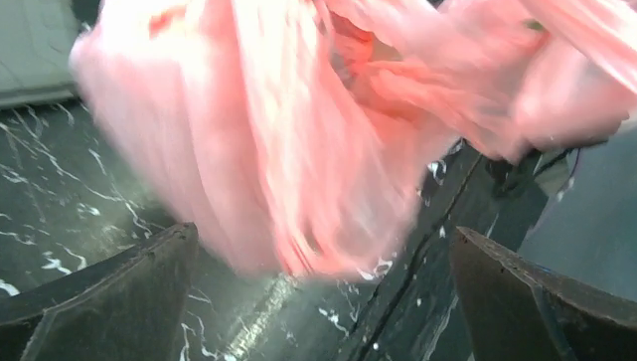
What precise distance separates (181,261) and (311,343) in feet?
1.162

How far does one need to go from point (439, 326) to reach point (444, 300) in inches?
1.28

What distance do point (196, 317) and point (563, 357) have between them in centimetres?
39.3

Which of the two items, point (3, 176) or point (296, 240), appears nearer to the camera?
point (296, 240)

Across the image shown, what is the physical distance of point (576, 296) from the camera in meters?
0.084

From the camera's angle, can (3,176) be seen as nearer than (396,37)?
No

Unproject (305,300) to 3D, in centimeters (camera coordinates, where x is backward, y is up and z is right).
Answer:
(-46.6, -13.1, -1.4)

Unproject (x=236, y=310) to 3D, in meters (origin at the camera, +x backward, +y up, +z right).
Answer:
(-0.436, -0.132, -0.083)

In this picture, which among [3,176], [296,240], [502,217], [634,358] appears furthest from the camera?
[502,217]

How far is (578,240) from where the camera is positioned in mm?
649

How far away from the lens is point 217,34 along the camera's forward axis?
0.159 metres

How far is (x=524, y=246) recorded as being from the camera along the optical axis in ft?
1.991

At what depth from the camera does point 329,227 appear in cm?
17.1

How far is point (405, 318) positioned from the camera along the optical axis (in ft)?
1.671

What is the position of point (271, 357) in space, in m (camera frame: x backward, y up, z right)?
(-0.438, -0.181, -0.048)

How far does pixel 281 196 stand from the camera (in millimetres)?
160

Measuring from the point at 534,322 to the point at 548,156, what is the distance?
65.5cm

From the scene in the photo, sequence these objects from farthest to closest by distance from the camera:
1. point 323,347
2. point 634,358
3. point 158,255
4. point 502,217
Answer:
point 502,217 → point 323,347 → point 158,255 → point 634,358

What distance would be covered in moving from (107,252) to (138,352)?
33.6 cm

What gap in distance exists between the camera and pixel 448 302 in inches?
21.02

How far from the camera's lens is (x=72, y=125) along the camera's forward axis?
41.9 cm

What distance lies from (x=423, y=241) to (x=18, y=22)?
1.583ft

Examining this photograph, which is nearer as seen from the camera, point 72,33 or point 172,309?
point 172,309
